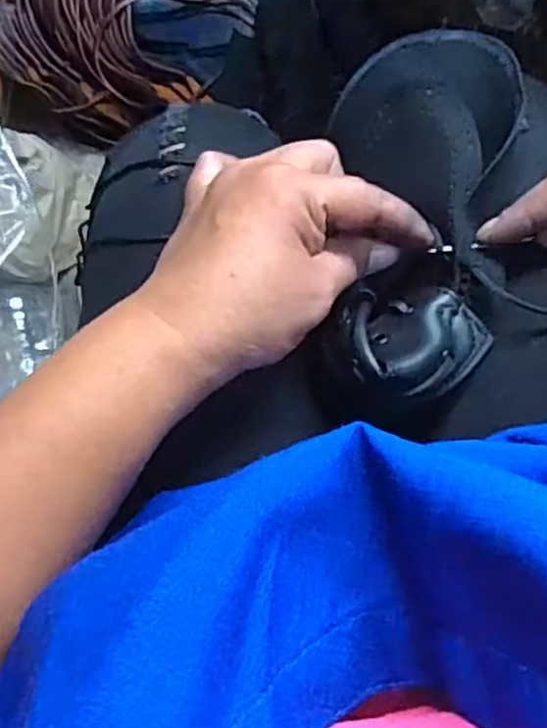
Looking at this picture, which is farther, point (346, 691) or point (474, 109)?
point (474, 109)

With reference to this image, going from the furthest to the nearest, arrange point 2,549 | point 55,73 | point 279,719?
point 55,73, point 2,549, point 279,719

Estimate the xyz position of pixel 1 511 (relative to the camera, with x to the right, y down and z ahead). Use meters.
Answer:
(-0.089, 0.048, 0.229)

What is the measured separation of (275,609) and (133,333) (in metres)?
0.132

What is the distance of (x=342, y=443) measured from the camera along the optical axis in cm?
16.6

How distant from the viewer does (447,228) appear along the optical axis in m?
0.308

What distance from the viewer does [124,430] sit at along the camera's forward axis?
9.64 inches

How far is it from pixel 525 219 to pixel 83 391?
19.1cm

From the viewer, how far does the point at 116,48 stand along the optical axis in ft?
2.376

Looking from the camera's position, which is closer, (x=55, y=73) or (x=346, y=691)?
(x=346, y=691)

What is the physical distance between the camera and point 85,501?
0.781 feet

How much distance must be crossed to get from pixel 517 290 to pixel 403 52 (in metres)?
0.123

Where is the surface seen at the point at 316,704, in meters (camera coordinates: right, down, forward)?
(0.010, 0.080, 0.166)

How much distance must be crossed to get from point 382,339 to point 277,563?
172 millimetres

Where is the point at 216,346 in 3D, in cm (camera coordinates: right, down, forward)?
(-2.1, -0.7, 25.9)

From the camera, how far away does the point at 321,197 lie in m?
0.270

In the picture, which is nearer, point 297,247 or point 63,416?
point 63,416

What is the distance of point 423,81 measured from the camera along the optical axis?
0.320 meters

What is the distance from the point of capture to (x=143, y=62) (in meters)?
0.734

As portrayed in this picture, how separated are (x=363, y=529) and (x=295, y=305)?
0.119 metres

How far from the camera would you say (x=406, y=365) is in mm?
285

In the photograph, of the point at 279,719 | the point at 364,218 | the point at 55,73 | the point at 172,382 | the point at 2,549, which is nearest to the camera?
the point at 279,719

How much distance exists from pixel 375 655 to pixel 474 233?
0.630ft
